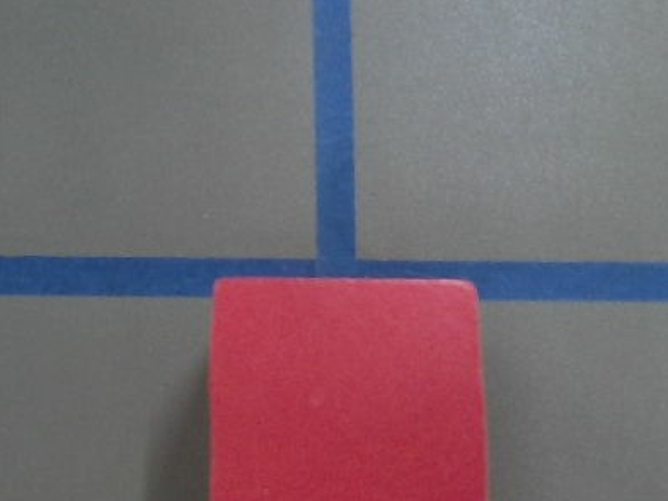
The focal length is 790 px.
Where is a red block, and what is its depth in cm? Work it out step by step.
Location: (350, 396)
Opposite edges: (212, 419), (484, 419)
Apparent size = 484 - 212 = 272 px
Physical size ≈ 5.0 cm
Distance = focal length * physical size / apparent size = 790 * 5.0 / 272 = 14.5 cm
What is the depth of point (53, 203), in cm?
20.2
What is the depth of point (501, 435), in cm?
19.2
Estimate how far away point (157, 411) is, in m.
0.19
